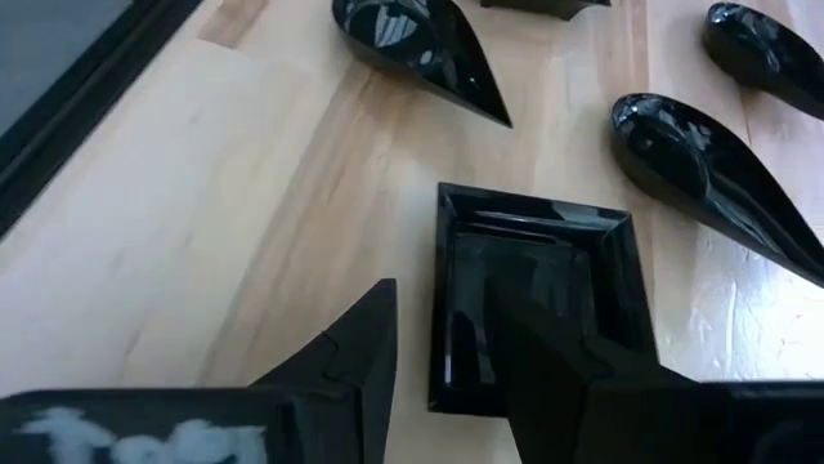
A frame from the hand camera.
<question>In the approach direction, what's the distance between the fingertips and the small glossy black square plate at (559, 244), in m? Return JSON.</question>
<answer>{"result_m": 0.026}</answer>
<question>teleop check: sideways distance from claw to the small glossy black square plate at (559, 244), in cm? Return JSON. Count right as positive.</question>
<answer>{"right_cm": 3.6}</answer>
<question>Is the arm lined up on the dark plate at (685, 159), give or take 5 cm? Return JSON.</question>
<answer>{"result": false}</answer>
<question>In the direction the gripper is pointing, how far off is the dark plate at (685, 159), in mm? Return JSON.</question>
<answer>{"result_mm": 55}</answer>
